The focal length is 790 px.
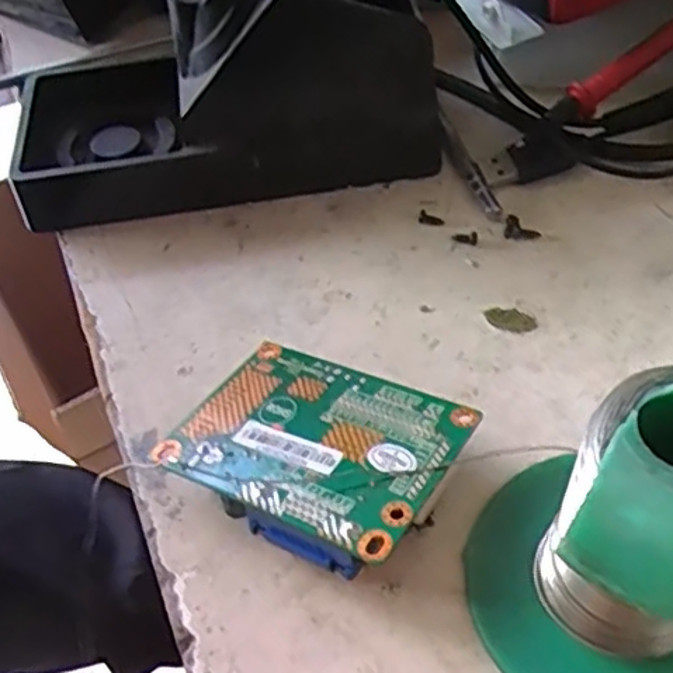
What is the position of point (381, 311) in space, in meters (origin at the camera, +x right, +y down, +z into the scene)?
(0.014, -0.008, 0.248)

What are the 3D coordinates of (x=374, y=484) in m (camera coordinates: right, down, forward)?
(0.009, 0.035, 0.189)

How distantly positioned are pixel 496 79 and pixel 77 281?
161 mm

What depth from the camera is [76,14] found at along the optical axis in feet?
1.143

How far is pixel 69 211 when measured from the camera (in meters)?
0.278

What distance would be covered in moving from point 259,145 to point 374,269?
0.059 metres

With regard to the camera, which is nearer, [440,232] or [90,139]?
[440,232]

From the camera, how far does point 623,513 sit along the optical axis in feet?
0.416

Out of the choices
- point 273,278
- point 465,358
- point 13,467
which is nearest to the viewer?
point 465,358

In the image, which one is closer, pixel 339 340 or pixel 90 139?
pixel 339 340

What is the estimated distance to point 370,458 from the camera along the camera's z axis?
194 millimetres

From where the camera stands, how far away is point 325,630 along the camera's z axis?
18.6 centimetres

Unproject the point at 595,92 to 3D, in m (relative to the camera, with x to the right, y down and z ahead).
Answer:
(0.088, -0.084, 0.270)

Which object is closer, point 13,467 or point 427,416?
point 427,416

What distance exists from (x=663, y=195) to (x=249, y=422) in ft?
0.538

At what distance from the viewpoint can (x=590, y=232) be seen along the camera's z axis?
0.860ft

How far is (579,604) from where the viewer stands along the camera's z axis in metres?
0.175

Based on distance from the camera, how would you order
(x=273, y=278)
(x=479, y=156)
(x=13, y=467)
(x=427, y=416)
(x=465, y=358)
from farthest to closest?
(x=13, y=467)
(x=479, y=156)
(x=273, y=278)
(x=465, y=358)
(x=427, y=416)

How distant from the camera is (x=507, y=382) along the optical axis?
0.228 m

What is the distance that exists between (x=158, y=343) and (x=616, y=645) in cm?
15.3

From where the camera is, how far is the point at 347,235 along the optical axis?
0.271 meters

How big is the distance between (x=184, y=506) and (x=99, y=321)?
75mm

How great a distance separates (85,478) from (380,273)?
0.293m
